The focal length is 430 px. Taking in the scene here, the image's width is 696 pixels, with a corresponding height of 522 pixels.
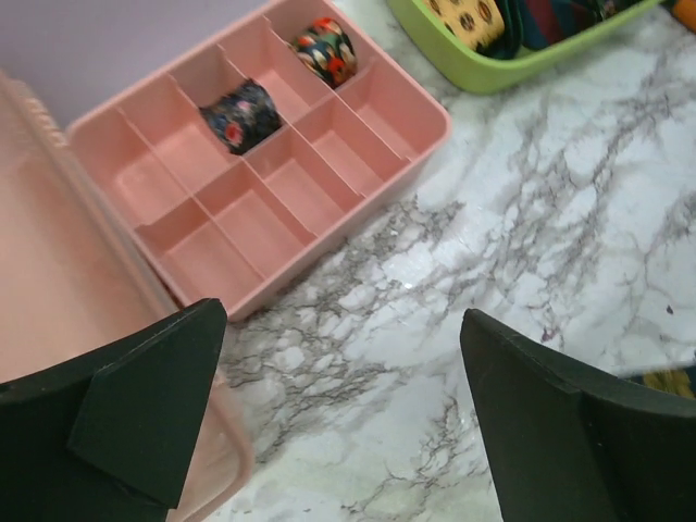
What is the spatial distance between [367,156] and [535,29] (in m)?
0.247

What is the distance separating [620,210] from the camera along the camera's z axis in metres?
0.502

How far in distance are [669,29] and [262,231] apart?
62.2cm

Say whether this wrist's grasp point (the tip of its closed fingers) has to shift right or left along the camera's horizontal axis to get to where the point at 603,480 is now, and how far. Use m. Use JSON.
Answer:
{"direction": "right", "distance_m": 0.044}

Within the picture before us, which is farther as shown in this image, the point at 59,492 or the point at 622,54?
the point at 622,54

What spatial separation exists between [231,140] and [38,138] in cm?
15.2

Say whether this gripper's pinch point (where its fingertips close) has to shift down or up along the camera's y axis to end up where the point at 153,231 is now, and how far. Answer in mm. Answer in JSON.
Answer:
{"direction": "up", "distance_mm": 52}

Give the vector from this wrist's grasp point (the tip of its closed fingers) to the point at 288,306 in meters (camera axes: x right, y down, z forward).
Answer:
(-0.058, 0.023, 0.292)

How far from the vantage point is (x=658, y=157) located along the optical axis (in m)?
0.527

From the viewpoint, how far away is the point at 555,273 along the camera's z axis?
47.4cm

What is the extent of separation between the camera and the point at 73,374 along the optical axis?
3.36 inches

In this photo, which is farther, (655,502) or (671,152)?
(671,152)

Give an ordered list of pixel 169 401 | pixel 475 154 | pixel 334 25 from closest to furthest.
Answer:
1. pixel 169 401
2. pixel 334 25
3. pixel 475 154

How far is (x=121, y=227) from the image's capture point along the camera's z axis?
1.184 ft

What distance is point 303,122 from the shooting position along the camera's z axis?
0.437 metres

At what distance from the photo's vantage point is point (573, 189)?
19.86 inches

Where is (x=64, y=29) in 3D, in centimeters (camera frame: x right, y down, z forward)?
(-26.4, -21.8, 38.9)

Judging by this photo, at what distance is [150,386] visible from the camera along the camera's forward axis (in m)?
0.106

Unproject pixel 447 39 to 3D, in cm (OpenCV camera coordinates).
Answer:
(10.4, -24.5, 45.7)

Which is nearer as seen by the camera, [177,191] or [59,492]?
[59,492]

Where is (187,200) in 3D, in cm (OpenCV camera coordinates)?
(-15.3, -6.1, 39.8)

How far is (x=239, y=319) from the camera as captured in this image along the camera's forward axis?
16.43 inches

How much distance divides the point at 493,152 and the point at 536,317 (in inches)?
7.88

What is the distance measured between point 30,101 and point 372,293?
1.155 feet

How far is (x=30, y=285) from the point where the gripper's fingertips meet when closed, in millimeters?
183

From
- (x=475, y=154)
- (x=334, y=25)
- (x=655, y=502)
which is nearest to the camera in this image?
(x=655, y=502)

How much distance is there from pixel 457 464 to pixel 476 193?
293 millimetres
